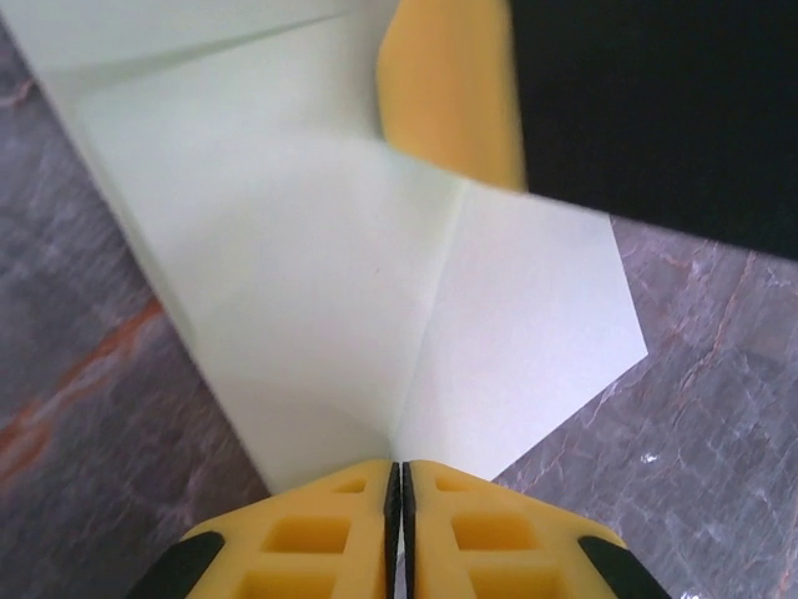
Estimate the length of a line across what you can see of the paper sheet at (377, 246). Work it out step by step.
True size ~ 9.5 cm
Edge pixels: (262, 38), (500, 469)
Size in pixels = sqrt((500 - 262)**2 + (469 - 38)**2) = 492 px
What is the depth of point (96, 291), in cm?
7.0
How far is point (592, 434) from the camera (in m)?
0.120
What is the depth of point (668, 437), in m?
0.134
